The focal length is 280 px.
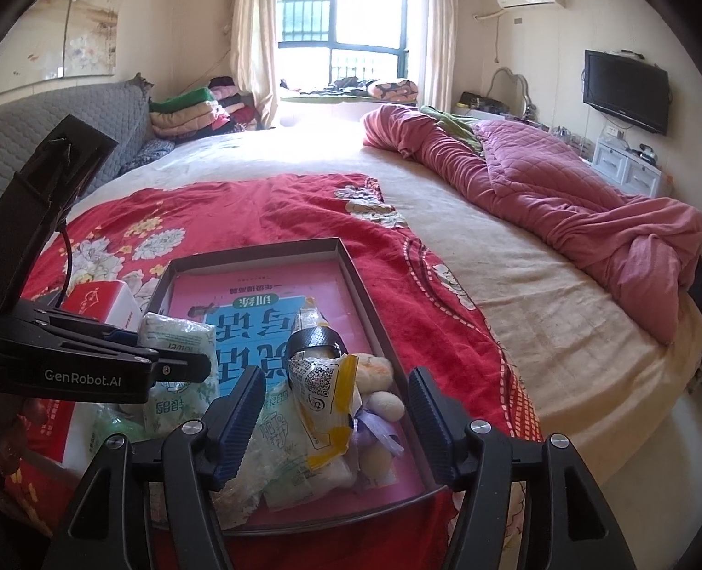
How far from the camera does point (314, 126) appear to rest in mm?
1534

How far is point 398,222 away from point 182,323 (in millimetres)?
385

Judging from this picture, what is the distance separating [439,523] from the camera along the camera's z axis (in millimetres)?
133

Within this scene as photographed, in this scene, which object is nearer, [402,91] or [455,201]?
[455,201]

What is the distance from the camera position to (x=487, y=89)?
242.3 cm

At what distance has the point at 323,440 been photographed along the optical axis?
0.440 feet

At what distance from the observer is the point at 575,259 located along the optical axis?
0.41 metres

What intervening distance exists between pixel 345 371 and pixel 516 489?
0.567ft

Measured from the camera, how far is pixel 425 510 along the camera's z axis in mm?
140

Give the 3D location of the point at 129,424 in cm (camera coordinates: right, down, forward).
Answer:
(-14.6, 9.1, 12.7)

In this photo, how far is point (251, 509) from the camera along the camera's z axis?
125 mm

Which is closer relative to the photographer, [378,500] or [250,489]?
[250,489]

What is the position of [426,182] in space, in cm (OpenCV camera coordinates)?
(20.2, -27.4, 70.9)

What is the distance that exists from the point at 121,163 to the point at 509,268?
172.0cm

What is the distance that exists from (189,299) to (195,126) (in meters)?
1.81

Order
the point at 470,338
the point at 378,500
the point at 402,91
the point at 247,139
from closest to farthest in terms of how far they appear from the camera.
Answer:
the point at 378,500 → the point at 470,338 → the point at 247,139 → the point at 402,91

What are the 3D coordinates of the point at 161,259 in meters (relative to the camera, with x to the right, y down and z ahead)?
(-0.291, -0.042, 0.368)

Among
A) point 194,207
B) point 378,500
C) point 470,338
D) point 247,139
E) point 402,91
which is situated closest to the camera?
point 378,500

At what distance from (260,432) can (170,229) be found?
18.62 inches

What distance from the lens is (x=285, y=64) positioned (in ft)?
8.41

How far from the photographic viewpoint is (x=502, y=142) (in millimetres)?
718

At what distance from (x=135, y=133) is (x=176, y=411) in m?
1.84

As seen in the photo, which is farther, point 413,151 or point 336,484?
point 413,151
